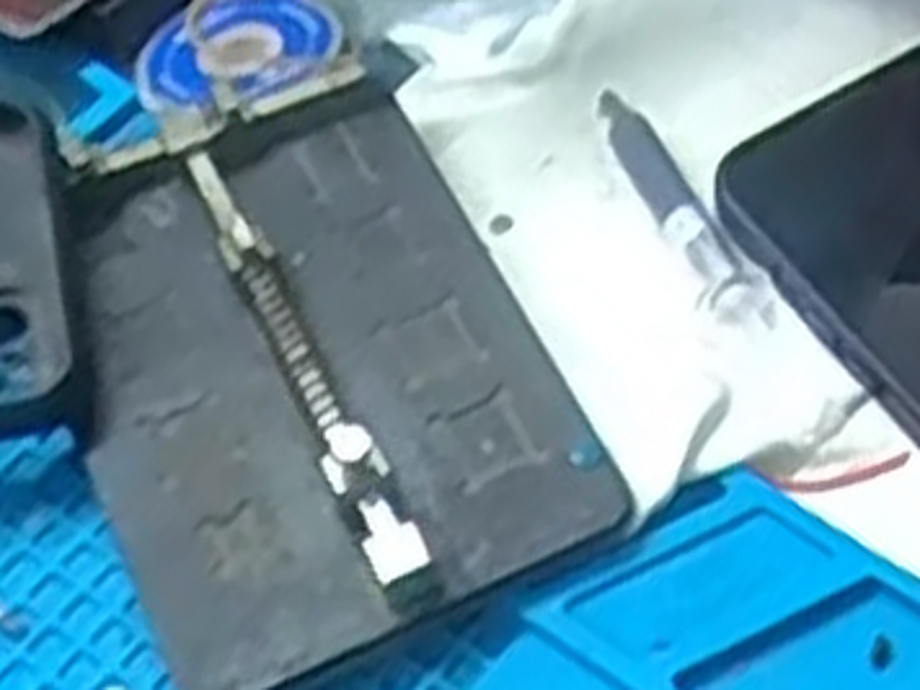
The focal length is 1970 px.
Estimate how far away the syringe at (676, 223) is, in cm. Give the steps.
Opposite edges: (598, 98), (768, 328)
Physical size ≈ 6.1 cm
Apparent size = sqrt((768 - 598)^2 + (328 - 98)^2) = 286 px
Depth = focal length * physical size / apparent size = 1970 * 6.1 / 286 = 42.0 cm
